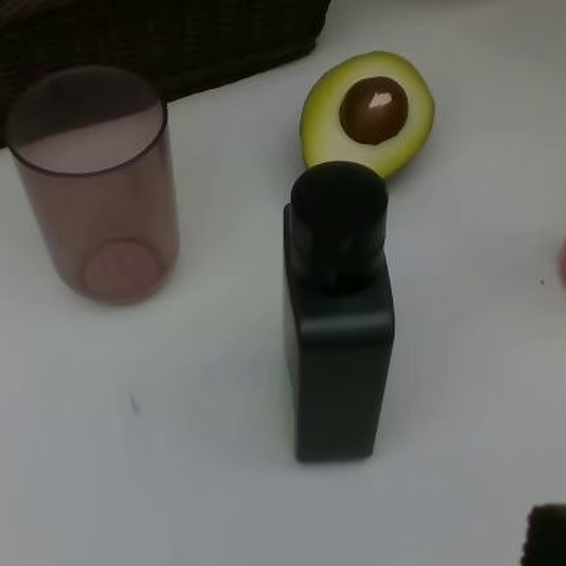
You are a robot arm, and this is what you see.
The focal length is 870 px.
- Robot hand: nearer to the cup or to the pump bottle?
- The pump bottle.
